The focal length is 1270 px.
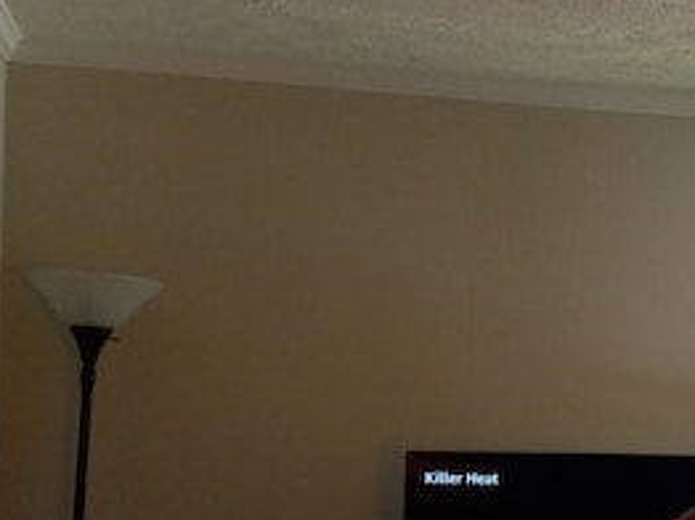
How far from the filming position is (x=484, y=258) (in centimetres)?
347

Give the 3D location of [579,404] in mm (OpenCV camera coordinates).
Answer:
(641, 400, 3460)

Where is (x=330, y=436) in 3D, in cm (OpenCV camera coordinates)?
(-5, 47, 338)

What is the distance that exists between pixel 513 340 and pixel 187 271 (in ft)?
2.90

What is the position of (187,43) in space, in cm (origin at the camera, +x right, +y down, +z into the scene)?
(-39, -53, 331)

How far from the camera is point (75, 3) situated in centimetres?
303

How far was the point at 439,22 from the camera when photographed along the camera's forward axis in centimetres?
295

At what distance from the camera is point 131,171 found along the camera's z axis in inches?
134

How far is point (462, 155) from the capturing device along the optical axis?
3.49 metres

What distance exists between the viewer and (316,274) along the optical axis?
342 cm

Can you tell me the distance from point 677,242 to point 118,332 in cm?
154

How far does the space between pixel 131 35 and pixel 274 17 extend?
1.50ft

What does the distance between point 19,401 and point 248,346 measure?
58 cm

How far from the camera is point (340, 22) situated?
301 cm

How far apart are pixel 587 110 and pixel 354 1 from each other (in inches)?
37.7

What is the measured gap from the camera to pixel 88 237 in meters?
3.38

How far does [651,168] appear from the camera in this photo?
3540 mm

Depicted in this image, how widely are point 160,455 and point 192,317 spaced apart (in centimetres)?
37
